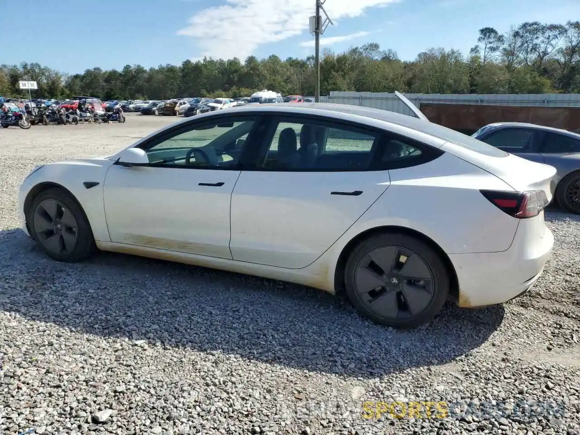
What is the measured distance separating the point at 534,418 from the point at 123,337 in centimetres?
255

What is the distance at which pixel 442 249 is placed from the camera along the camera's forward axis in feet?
10.5

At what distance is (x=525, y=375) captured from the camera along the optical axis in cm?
290

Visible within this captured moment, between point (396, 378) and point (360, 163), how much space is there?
1492 mm

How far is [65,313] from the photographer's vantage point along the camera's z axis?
11.6 ft

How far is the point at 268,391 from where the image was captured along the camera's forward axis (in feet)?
8.96

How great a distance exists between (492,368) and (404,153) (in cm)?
153

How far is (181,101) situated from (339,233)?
50737mm

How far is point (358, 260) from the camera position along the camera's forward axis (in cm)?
342

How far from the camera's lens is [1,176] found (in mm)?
9695

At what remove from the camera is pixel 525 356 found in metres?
3.14

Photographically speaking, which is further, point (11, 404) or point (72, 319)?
point (72, 319)

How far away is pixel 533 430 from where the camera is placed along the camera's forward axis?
243 cm

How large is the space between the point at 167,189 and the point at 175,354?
1.44 meters

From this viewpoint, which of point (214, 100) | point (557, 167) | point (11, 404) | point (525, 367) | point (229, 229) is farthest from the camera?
point (214, 100)

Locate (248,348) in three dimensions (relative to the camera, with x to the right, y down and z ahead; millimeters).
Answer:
(-274, 873, 3162)

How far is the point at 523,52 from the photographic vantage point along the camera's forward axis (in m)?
62.6

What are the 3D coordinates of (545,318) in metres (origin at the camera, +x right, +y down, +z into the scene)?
(1.99, 0.78, 3.69)

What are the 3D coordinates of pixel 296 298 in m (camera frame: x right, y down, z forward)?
(0.05, 0.67, 3.95)

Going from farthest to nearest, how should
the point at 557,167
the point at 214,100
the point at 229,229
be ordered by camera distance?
the point at 214,100 → the point at 557,167 → the point at 229,229

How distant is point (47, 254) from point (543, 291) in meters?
4.61

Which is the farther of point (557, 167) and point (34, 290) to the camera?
point (557, 167)

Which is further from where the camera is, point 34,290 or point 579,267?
point 579,267
